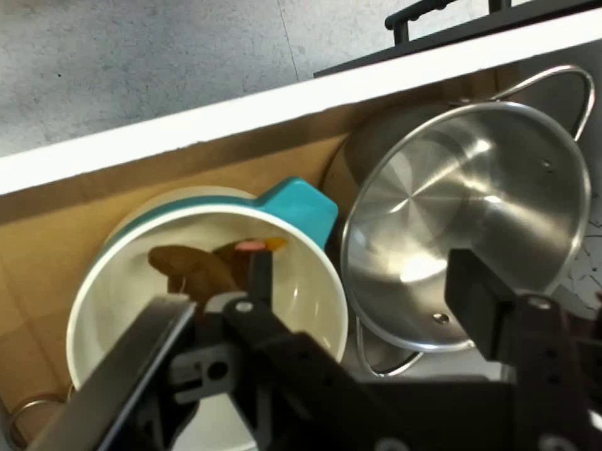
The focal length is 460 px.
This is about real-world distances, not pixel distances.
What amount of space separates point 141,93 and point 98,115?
71 mm

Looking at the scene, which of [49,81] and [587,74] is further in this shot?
[49,81]

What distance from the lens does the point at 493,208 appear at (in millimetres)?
259

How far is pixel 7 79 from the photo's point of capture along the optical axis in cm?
63.9

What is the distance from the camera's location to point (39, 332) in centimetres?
24.6

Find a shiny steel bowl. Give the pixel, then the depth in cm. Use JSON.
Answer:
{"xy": [454, 175], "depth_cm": 25.5}

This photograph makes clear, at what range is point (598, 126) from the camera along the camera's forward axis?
8.62 inches

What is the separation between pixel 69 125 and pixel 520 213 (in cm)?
63.7

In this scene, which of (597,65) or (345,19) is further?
(345,19)

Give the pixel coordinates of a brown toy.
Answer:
[192, 270]

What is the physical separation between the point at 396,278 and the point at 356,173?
0.07m

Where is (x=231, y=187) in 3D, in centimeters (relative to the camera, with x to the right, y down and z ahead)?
(-3.8, -2.1, 25.0)

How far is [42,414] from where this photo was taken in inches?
10.05

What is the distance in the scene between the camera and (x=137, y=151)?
0.544 ft

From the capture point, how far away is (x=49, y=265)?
0.778 feet

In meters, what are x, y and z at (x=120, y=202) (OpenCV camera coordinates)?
(-0.094, -0.012, 0.238)

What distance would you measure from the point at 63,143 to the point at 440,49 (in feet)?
0.48

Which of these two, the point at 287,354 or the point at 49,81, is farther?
the point at 49,81

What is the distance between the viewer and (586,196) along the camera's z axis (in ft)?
0.74
